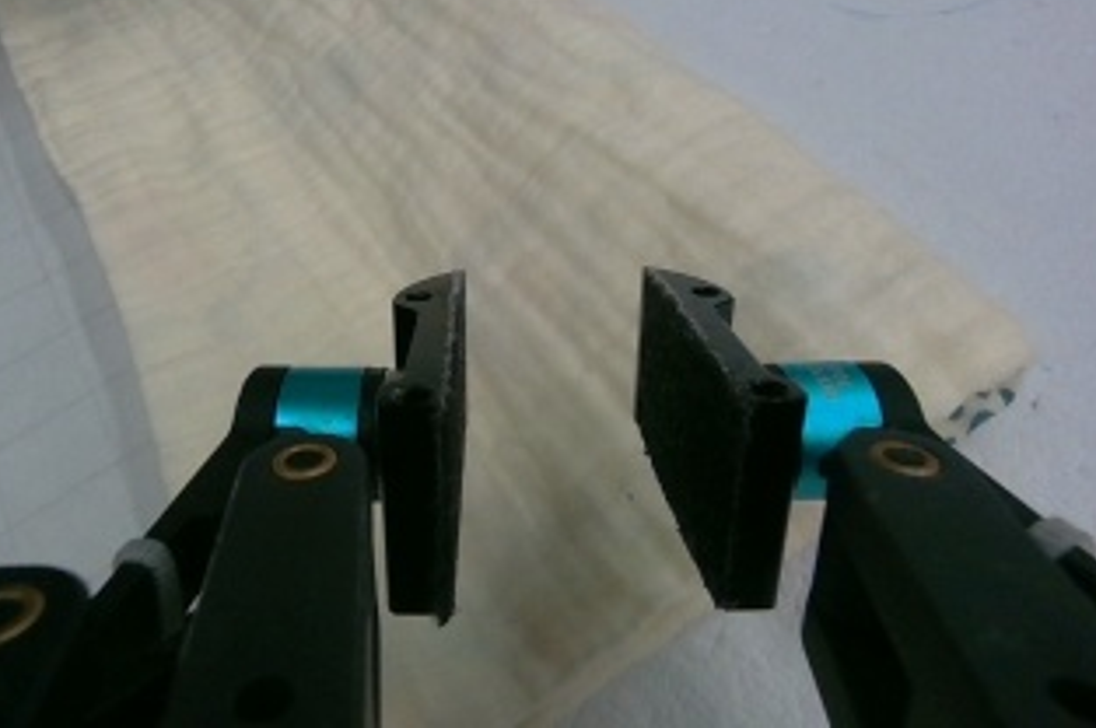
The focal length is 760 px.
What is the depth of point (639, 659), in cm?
12.1
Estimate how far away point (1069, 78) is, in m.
0.174
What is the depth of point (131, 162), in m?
0.203
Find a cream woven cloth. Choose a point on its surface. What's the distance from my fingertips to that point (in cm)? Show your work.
Where the fingertips would meet: pixel (535, 351), depth: about 11.2 cm
Cream woven cloth: pixel (348, 113), depth: about 20.0 cm
Forward = object depth - fingertip depth = 20.0 - 11.2 = 8.8 cm
Right of the fingertips: about -4.2 cm
Down from the fingertips: about -5.7 cm
Straight-line distance = sqrt(forward^2 + right^2 + down^2) = sqrt(8.8^2 + (-4.2)^2 + (-5.7)^2) = 11.3 cm
